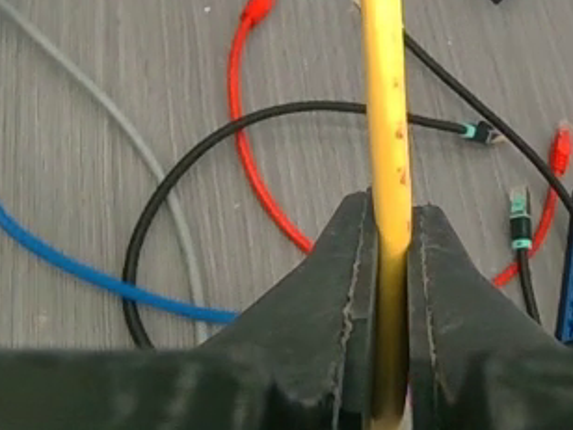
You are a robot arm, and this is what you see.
- depth to the point at x=229, y=90: 468 mm
- depth reading for the point at x=252, y=166: 456 mm
- depth reading for the point at x=66, y=384: 37 mm
- the point at x=58, y=324 distance from lens: 390 mm
- camera-nearest of the point at x=479, y=190 and the point at x=82, y=241: The point at x=82, y=241
- the point at x=28, y=121 depth (from camera): 419 mm
- direct distance the point at x=229, y=90–the point at x=66, y=384: 440 mm
- 3D distance between the point at x=479, y=190 and the point at x=252, y=166: 168 mm
